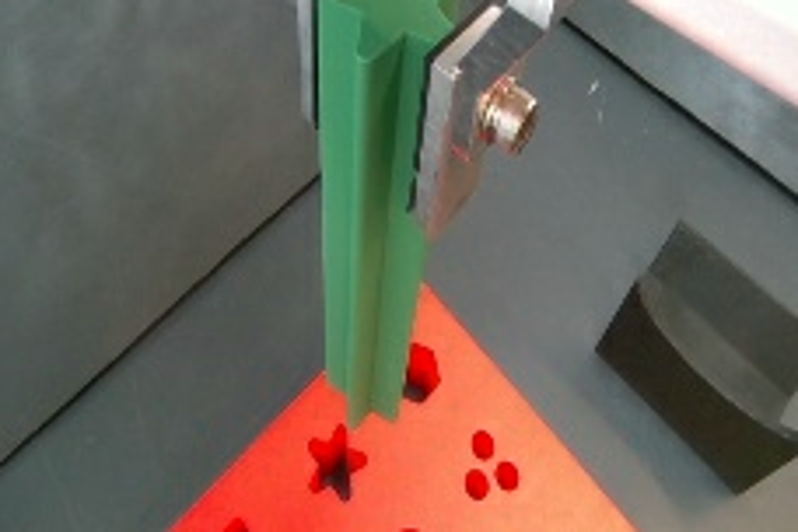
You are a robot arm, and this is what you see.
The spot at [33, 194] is 9cm above the tabletop.
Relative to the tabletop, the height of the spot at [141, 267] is 3cm.
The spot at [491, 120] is 31cm above the tabletop.
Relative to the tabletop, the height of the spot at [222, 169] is 4cm.
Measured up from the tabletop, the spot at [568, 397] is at 0cm.
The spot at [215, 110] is 7cm above the tabletop.
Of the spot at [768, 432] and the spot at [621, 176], the spot at [768, 432] is higher.
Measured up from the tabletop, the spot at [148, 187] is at 6cm.
